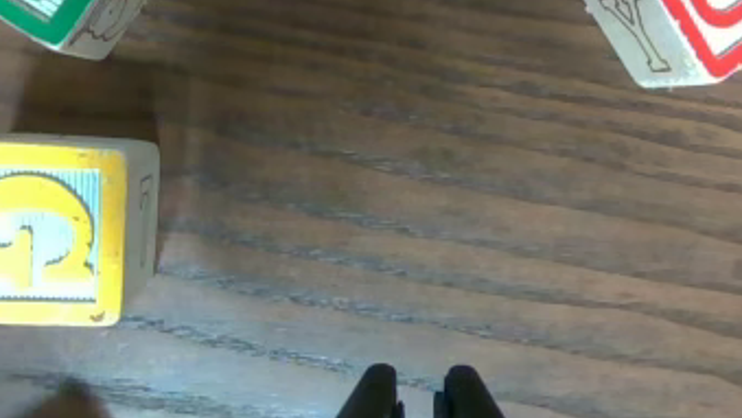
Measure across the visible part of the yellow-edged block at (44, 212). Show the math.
True size ≈ 3.2 cm
Edges: (41, 325), (47, 137)
Apparent size = √((47 - 41)² + (325 - 137)²) = 188 px
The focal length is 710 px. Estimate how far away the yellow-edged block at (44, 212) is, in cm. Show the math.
Depth = focal length × true size / apparent size = 710 × 3.2 / 188 = 12.1 cm
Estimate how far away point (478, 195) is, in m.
0.160
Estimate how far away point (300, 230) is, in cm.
15.4
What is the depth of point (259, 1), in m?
0.149
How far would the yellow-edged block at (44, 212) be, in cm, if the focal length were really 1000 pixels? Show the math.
Depth = focal length × true size / apparent size = 1000 × 3.2 / 188 = 17.0 cm
